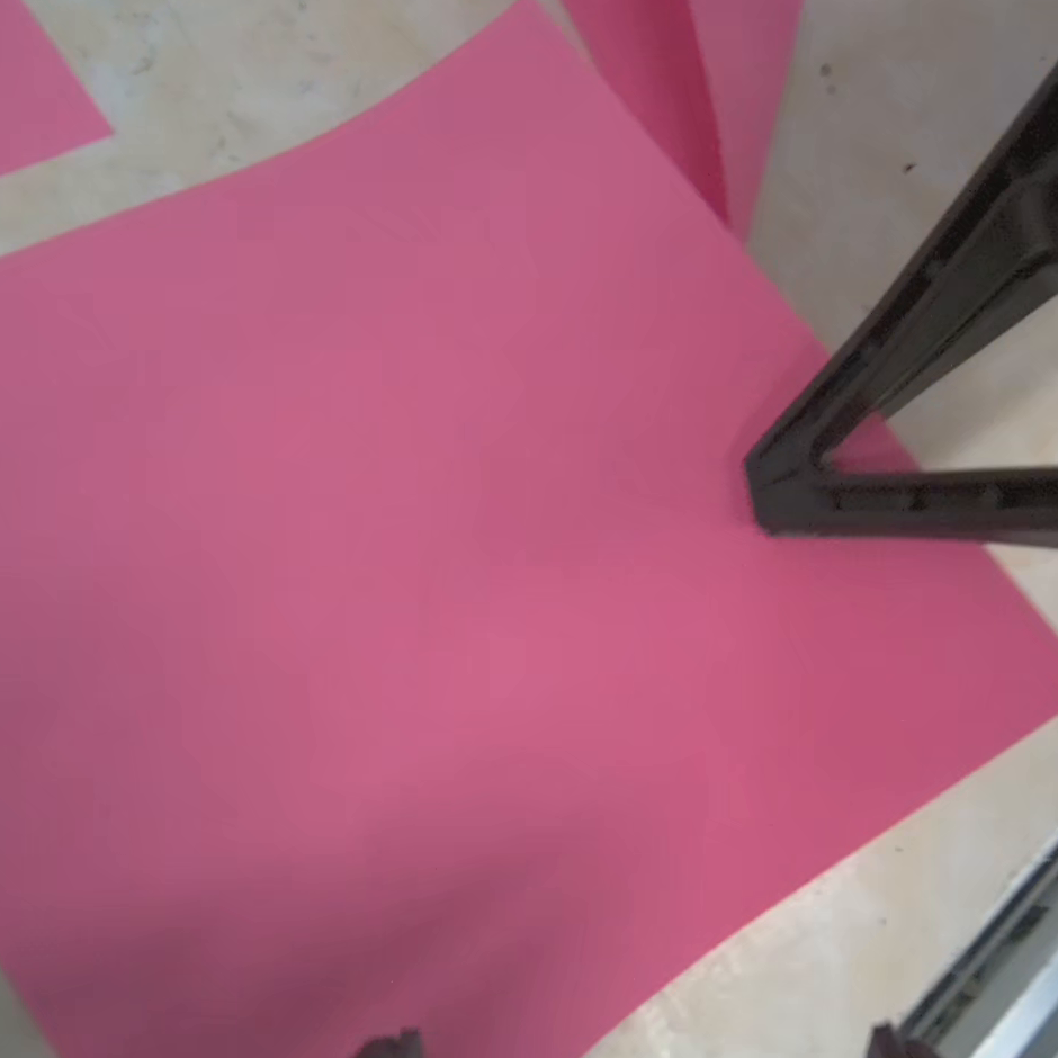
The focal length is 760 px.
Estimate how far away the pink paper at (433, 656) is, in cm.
15.0
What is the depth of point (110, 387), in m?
0.146
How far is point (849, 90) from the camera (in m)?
0.225
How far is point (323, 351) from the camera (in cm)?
15.8
